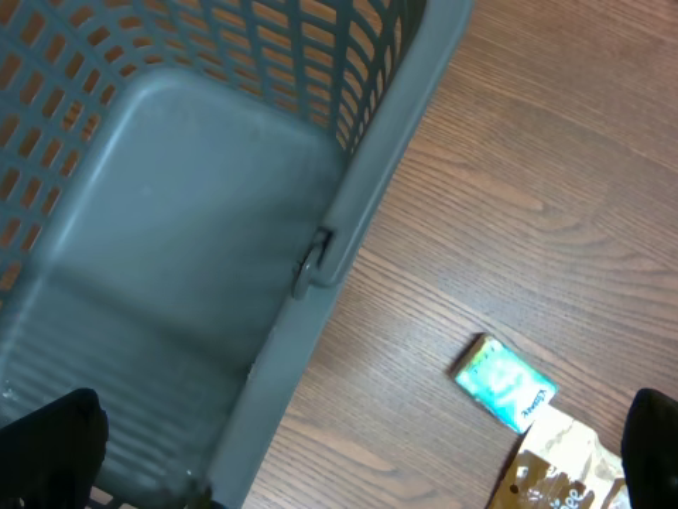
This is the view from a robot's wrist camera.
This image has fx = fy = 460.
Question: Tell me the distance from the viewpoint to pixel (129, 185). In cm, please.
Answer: 42.7 cm.

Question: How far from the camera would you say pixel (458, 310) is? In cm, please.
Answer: 43.0 cm.

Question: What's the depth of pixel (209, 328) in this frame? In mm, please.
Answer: 412 mm.

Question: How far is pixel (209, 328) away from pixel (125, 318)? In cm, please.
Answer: 7.8 cm.

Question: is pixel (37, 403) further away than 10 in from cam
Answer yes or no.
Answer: Yes.

